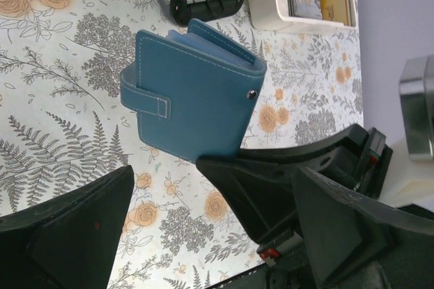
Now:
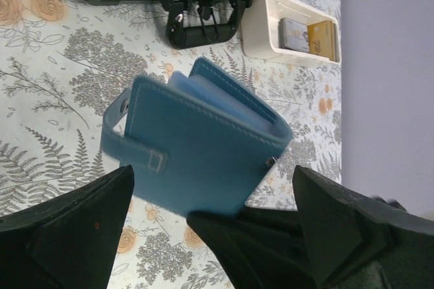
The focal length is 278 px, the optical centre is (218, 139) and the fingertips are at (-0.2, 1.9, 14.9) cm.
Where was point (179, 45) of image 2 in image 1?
[185, 22]
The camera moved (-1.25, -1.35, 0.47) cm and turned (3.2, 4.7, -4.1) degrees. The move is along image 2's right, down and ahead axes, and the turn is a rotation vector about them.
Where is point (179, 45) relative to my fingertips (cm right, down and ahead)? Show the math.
In image 1: (185, 22)
Lens distortion: small
Corrected for the turn = (185, 22) rotated by (-3.2, -4.7, 4.1) degrees = (170, 36)
Shift in x = 170 - 179 = -9 px, too small to triangulate
Estimated depth ≈ 35.2 cm
Right of the camera = (x - centre x) * depth / focal length = (179 - 218) * 35.2 / 278 = -4.9 cm
Down from the camera = (y - centre y) * depth / focal length = (45 - 139) * 35.2 / 278 = -11.9 cm
From the fingertips = (right, down, depth) - fingertips = (-4.9, -11.9, 35.2) - (-0.2, 1.9, 14.9) = (-4.7, -13.8, 20.3) cm
If I closed now, would that point be between the fingertips? no
